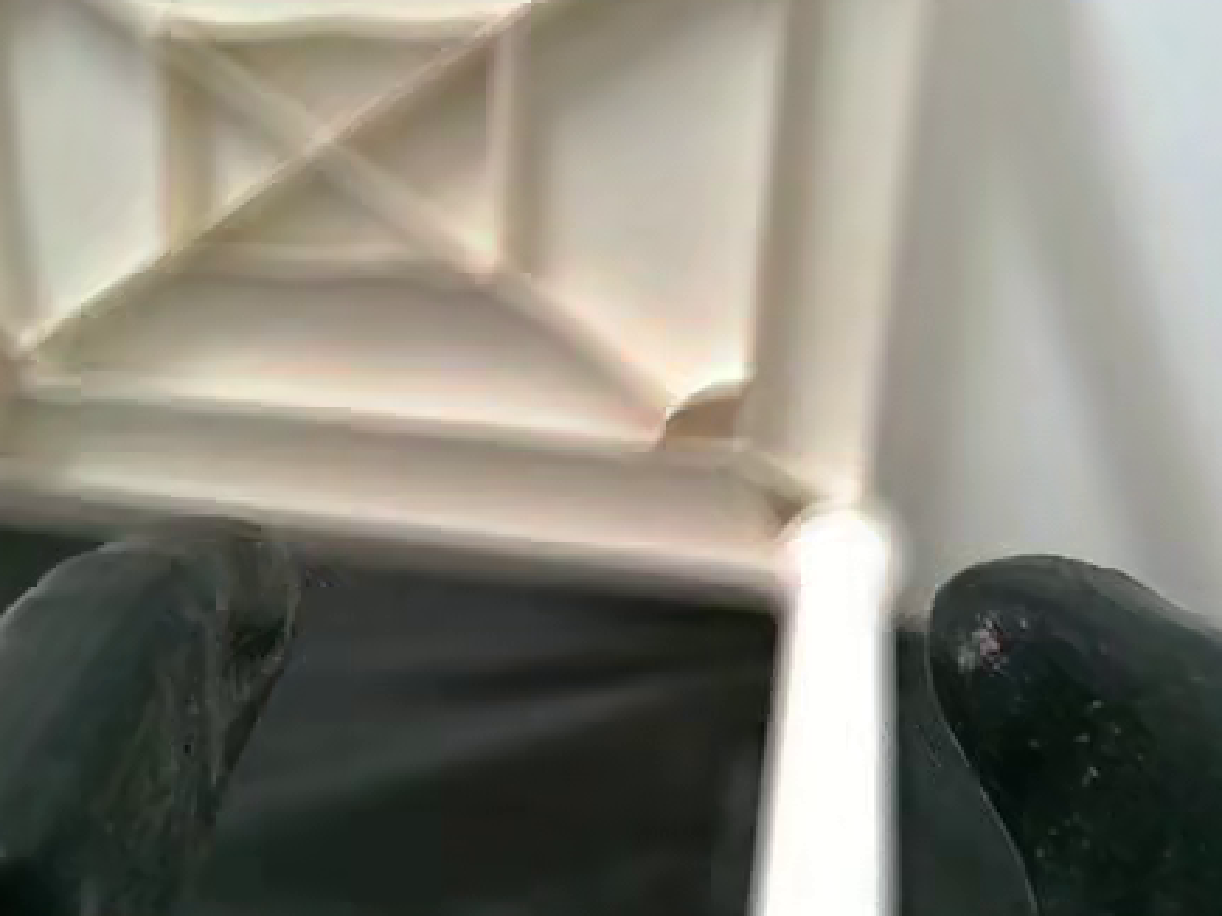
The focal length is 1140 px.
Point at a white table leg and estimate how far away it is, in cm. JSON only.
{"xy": [813, 866], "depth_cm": 22.7}
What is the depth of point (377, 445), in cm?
48.4
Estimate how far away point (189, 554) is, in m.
0.081
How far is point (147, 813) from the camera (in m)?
0.068
